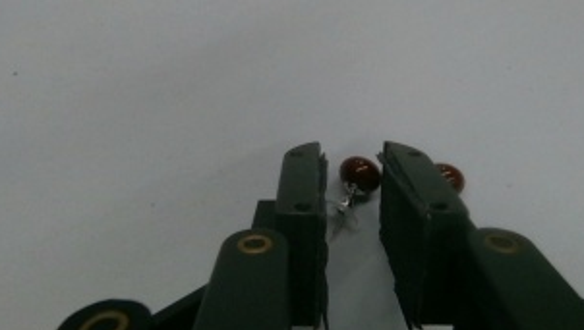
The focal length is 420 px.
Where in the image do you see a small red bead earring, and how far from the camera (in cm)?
(360, 172), 10.5 cm

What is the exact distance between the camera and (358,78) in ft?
0.44

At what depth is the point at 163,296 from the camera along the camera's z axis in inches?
4.28

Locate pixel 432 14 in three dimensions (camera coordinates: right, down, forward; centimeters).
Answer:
(5.0, -5.3, 14.5)

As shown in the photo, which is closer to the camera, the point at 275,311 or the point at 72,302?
the point at 275,311

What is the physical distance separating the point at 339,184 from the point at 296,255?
43 millimetres

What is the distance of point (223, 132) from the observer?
128 millimetres

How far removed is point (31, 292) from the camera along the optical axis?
0.363 feet

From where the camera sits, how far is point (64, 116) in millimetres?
133

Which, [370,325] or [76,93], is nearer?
[370,325]

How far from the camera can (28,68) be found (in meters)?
0.14

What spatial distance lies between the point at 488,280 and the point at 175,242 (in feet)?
0.27

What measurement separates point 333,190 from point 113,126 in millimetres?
70

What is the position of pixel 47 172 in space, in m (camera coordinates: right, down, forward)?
(-0.071, 0.002, 0.125)

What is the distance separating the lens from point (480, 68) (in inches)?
5.28

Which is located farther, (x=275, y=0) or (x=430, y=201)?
(x=275, y=0)

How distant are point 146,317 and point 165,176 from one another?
0.07m

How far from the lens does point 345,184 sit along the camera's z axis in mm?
113
